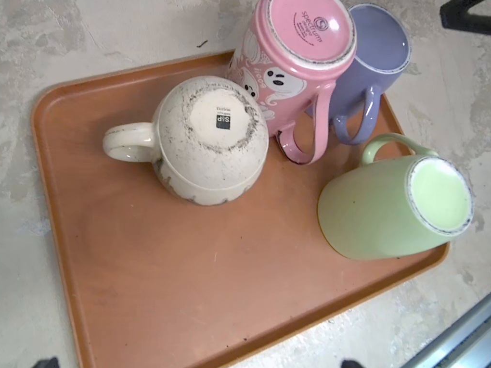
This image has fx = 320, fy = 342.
- Were the pale green mug at <395, 206> and the cream mug at <203, 142> swapped, would the camera then see the pale green mug at <395, 206> to the right or left of the cream mug at <203, 142>?
- left
- If the arm was aimed at the cream mug at <203, 142> but stopped at the pale green mug at <395, 206>, on which side of its target did it miss, left or right?
- right
- If the image is covered over from the bottom upward, is the pale green mug at <395, 206> hidden before the cream mug at <203, 142>?
- yes
